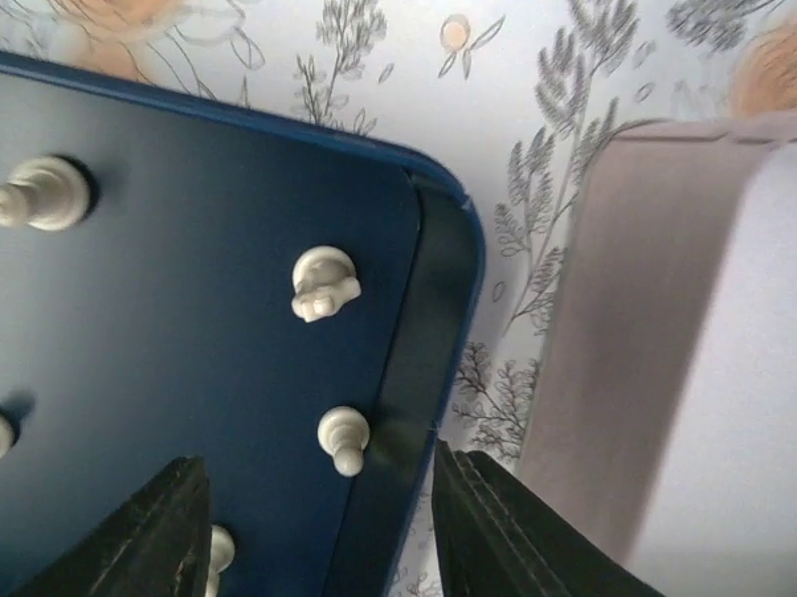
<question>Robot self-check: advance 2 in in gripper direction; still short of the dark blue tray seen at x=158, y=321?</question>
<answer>yes</answer>
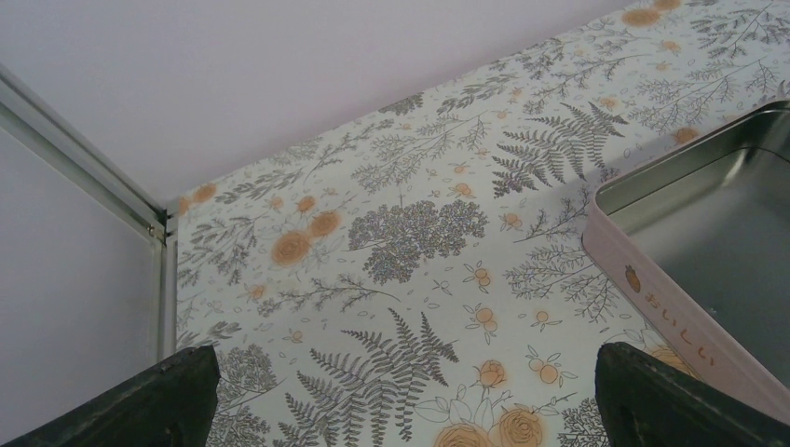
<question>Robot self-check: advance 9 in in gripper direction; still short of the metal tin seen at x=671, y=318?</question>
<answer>no</answer>
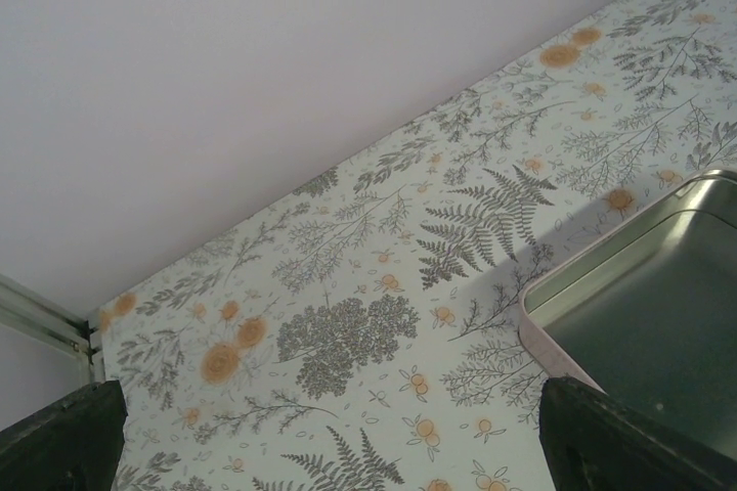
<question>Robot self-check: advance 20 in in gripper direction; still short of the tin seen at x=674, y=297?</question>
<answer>no</answer>
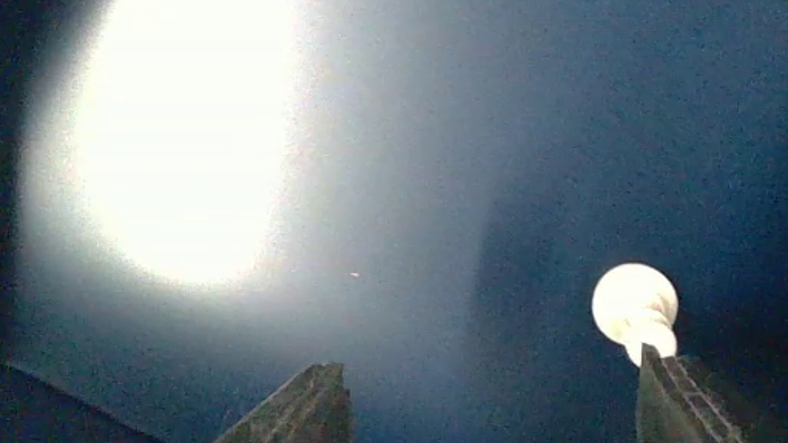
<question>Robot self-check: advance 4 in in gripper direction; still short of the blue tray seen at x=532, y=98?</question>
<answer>no</answer>
